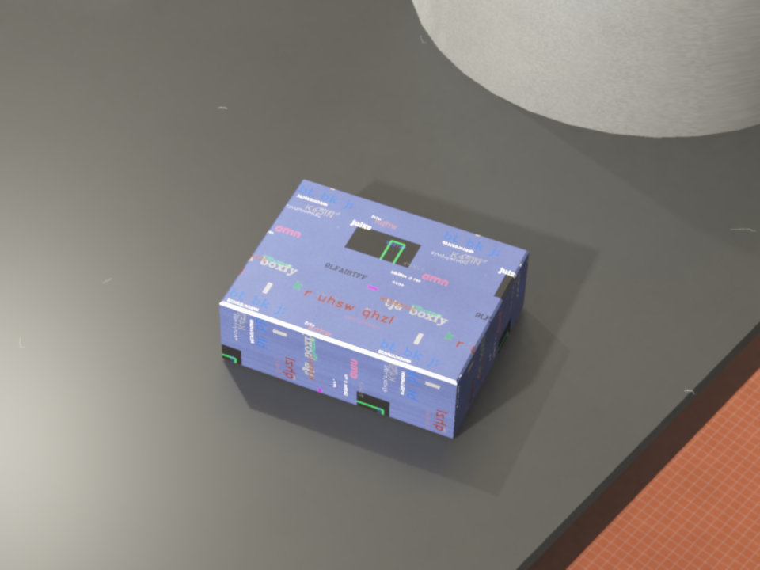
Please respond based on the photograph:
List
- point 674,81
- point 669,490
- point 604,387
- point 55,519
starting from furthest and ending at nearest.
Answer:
point 669,490 → point 674,81 → point 604,387 → point 55,519

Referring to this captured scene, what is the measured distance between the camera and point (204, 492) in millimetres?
662

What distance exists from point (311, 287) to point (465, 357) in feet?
0.196

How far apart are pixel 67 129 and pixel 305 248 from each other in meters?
0.134

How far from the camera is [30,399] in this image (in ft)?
2.257

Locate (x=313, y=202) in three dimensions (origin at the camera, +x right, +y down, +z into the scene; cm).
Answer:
(-2.3, -2.9, 71.5)

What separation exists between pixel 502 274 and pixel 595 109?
11.6cm

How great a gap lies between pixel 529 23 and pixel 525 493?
19.5cm

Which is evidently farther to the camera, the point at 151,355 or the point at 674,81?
the point at 674,81

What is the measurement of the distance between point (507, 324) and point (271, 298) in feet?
0.276

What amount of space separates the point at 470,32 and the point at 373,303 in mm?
156

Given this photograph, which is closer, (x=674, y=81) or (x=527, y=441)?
(x=527, y=441)

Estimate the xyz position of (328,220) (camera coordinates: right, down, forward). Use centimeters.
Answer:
(-1.8, -2.3, 70.9)

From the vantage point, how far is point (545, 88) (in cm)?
78.2

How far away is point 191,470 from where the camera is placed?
0.668 meters

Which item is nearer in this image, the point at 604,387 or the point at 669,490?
the point at 604,387

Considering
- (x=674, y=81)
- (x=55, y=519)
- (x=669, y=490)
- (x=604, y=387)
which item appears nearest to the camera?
(x=55, y=519)

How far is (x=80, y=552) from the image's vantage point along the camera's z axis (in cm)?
64.5

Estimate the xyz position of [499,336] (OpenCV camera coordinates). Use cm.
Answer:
(4.1, 1.8, 70.0)

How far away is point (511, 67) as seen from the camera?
0.786 meters

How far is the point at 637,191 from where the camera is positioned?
2.509 feet

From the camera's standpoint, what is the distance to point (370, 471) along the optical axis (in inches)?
26.37

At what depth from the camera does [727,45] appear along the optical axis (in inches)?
29.66
